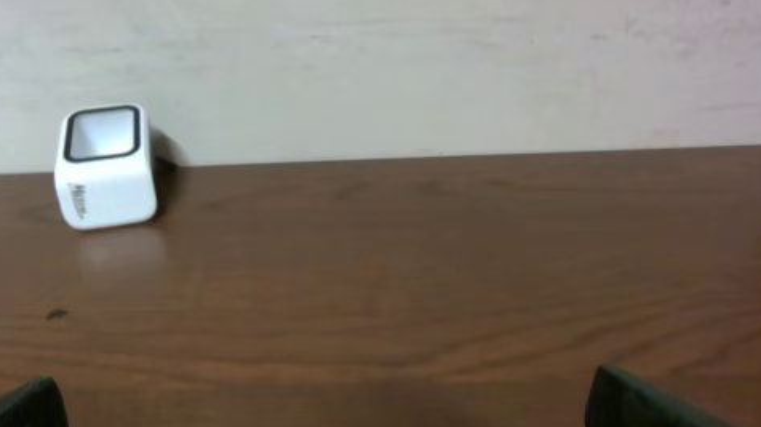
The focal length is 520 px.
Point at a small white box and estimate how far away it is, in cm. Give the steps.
Position in the image: (103, 162)
Endpoints: (55, 173), (150, 161)
Apparent size = √((150 - 55)² + (173 - 161)²) = 96 px
Actual size ≈ 8.5 cm
Depth = focal length · actual size / apparent size = 520 · 8.5 / 96 = 46.0 cm
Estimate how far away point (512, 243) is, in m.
0.438
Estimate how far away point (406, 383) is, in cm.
31.4
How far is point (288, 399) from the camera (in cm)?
30.9
